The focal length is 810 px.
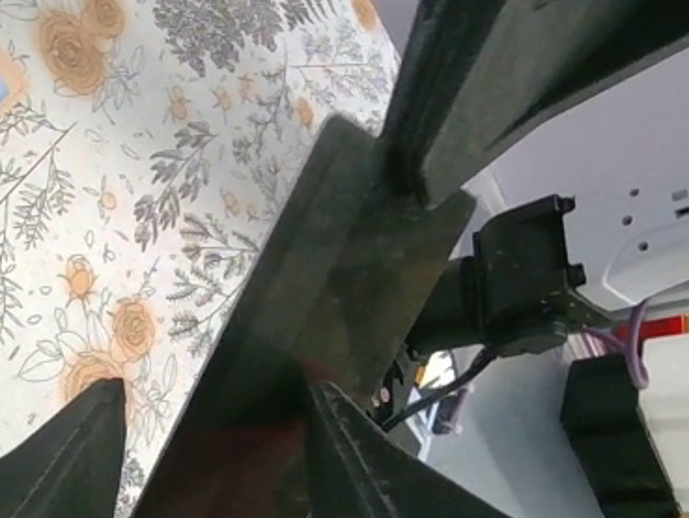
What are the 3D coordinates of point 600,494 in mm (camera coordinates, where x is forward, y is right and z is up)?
(883, 264, -249)

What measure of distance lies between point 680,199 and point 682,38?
0.334 meters

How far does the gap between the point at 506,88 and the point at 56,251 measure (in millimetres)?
264

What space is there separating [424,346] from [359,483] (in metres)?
0.490

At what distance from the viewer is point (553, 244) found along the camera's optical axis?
507 mm

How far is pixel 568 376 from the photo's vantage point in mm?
902

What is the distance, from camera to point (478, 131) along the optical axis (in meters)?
0.141

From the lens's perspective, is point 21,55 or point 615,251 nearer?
point 21,55

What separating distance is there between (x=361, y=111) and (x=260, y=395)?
541mm

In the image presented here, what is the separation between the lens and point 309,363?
0.435 ft

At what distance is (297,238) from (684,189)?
15.52 inches

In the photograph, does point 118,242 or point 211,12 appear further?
point 211,12

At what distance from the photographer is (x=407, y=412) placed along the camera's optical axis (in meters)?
0.563

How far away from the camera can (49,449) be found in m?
0.098

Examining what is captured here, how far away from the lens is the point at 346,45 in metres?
0.657

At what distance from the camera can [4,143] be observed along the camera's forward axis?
1.118ft

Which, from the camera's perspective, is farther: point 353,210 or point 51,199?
point 51,199

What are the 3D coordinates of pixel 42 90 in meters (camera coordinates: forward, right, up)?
(0.367, -0.144, 0.080)

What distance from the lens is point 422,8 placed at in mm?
135

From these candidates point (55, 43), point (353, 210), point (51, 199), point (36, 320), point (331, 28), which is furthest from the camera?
point (331, 28)

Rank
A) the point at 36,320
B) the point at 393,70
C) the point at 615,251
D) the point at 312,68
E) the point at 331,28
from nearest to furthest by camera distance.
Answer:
the point at 36,320 → the point at 615,251 → the point at 312,68 → the point at 331,28 → the point at 393,70

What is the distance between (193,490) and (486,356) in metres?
0.448

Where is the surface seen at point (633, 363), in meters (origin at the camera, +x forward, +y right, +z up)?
(0.668, 0.224, -0.083)
